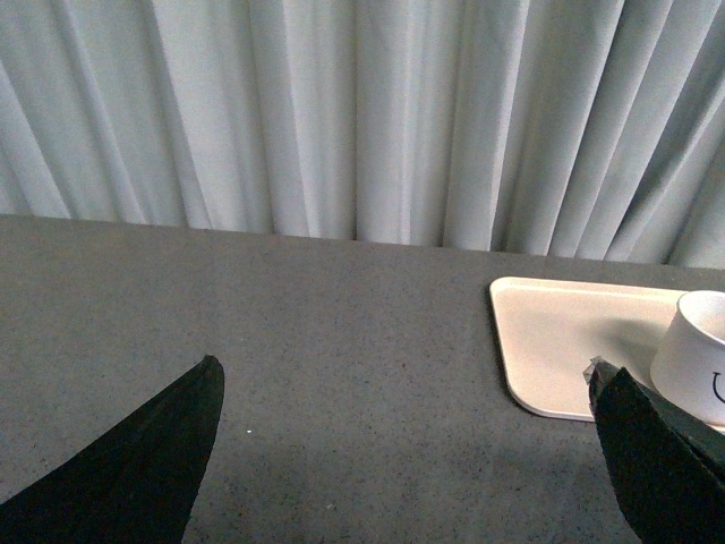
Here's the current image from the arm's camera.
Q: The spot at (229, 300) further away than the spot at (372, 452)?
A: Yes.
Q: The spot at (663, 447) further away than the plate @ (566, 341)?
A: No.
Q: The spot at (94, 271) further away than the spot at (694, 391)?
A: Yes.
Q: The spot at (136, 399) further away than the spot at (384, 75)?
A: No.
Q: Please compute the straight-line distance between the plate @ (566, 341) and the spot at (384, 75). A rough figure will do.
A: 37 cm.
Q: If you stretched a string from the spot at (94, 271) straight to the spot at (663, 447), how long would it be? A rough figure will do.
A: 67 cm.
